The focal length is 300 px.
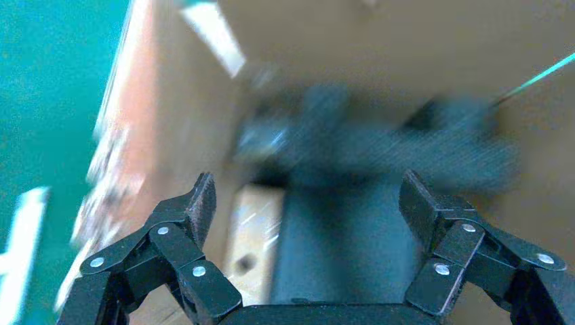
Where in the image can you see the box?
(250, 233)

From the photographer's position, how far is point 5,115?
36.8 cm
